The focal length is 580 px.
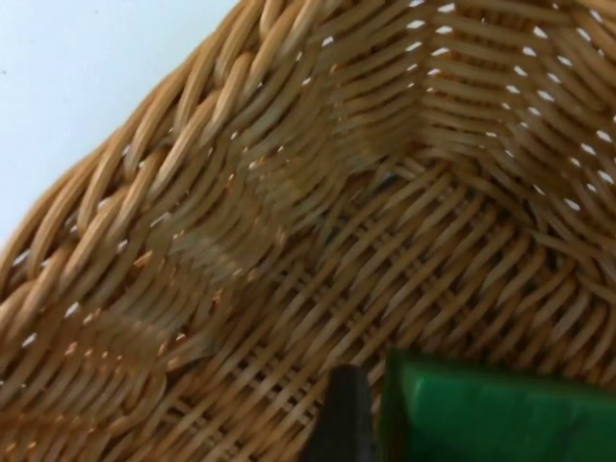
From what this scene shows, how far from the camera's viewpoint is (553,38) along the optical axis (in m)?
0.12

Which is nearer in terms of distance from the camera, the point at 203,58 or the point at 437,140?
the point at 203,58

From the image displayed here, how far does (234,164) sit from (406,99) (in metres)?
0.05

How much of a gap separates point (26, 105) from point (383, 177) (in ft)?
0.36

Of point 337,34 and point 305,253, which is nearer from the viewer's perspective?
point 337,34

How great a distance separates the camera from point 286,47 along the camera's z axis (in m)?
0.11

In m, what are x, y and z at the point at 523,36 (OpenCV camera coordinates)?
(0.044, -0.043, 0.121)

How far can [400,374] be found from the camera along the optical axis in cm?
13.1

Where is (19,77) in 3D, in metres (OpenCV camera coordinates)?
(-0.087, -0.052, 0.180)

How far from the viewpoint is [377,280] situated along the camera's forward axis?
156 mm

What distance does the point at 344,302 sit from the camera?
0.512ft

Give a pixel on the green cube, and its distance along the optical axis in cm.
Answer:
(491,419), 10.9 cm

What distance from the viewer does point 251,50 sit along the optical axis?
4.26 inches

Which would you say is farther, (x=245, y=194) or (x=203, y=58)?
(x=245, y=194)

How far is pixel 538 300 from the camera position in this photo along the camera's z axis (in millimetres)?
155

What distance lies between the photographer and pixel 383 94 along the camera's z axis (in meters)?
0.14

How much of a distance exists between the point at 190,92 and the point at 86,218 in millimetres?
30

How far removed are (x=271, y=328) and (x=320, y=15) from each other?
82 millimetres
